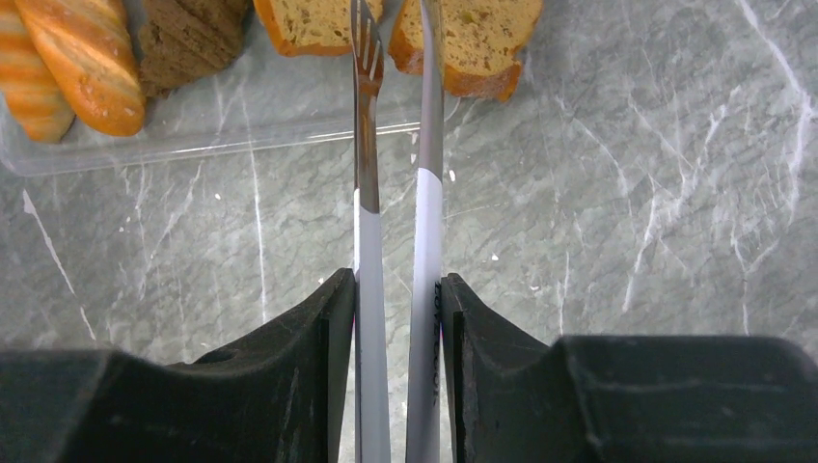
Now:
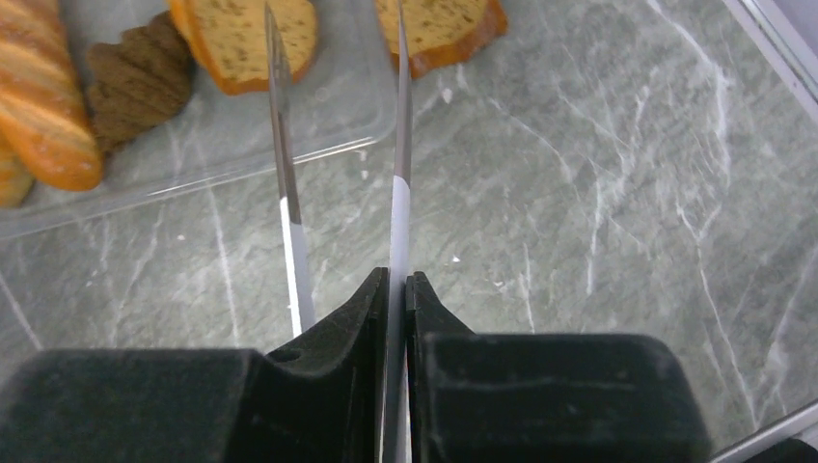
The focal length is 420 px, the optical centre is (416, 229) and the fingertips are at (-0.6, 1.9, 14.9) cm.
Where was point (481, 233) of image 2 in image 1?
[524, 235]
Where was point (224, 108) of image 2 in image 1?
[274, 68]
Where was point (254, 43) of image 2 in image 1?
[318, 6]
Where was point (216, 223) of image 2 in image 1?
[254, 187]
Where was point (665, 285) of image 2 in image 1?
[703, 314]
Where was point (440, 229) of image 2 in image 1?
[483, 224]
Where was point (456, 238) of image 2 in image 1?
[498, 236]
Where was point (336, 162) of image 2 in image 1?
[384, 142]
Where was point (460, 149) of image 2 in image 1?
[516, 146]
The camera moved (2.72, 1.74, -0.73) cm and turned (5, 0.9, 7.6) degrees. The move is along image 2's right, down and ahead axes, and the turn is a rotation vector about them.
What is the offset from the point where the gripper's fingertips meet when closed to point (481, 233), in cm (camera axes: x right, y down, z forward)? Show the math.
Match in image 1: (524, 235)
Lens distortion: small
Without the rotation = (524, 235) rotated by (-5, -0.9, -7.6) degrees = (520, 258)
Disparity in x = 520 − 481 = 39 px
Pixels from centre = 520 − 416 = 104 px
Depth = (focal length × move right − pixels from centre × move ahead) / disparity = (420 × 2.72 − 104 × (-0.73)) / 39 = (1142.4 − (-75.92)) / 39 = 1218.32 / 39 = 31.2 cm
Right of the camera = (x − centre x) × depth / focal length = (481 − 416) × 31.2 / 420 = 4.8 cm
Down from the camera = (y − centre y) × depth / focal length = (233 − 229) × 31.2 / 420 = 0.3 cm
Offset = (right, down, depth) − fingertips = (4.8, 0.3, 31.2) − (-0.6, 1.9, 14.9) = (5.4, -1.6, 16.3) cm
Between the fingers? no
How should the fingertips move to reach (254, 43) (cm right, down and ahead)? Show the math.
Match in image 1: (318, 6)
Lens distortion: small
Without the rotation = (318, 6) rotated by (-5, -0.9, -7.6) degrees = (290, 65)
Disparity in x = 290 − 254 = 36 px
Pixels from centre = 290 − 416 = -126 px
Depth = (focal length × move right − pixels from centre × move ahead) / disparity = (420 × 2.72 − (-126) × (-0.73)) / 36 = (1142.4 − 91.98) / 36 = 1050.42 / 36 = 29.2 cm
Right of the camera ≈ -11.4 cm
Down from the camera ≈ -13.0 cm
Offset = (right, down, depth) − fingertips = (-11.4, -13.0, 29.2) − (-0.6, 1.9, 14.9) = (-10.8, -14.9, 14.3) cm
Between the fingers? no
